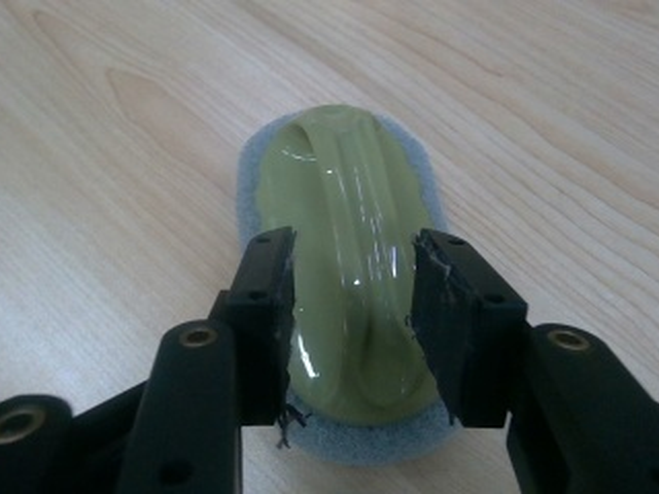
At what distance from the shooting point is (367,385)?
0.445 feet

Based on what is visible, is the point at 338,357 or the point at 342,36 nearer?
the point at 338,357

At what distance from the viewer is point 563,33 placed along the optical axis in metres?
0.242

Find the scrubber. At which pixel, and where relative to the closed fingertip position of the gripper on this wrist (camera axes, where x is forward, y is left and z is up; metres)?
(338, 175), offset (0.040, 0.001, 0.031)

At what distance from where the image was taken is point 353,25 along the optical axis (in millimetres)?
235

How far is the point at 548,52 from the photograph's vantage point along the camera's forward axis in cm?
23.6

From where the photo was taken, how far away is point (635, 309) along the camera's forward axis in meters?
0.188

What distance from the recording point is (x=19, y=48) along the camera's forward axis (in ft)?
0.710

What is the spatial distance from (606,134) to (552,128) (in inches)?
1.02

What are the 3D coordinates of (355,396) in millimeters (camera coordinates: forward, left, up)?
(135, -8, -45)

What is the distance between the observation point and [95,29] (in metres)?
0.224

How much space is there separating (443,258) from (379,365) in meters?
0.057

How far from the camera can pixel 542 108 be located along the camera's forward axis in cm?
22.3

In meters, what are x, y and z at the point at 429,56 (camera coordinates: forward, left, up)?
(0.230, -0.051, 0.097)

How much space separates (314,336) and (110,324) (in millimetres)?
87

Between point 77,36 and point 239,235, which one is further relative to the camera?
point 77,36

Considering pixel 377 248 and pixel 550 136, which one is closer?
pixel 377 248

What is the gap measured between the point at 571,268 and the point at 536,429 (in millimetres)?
147
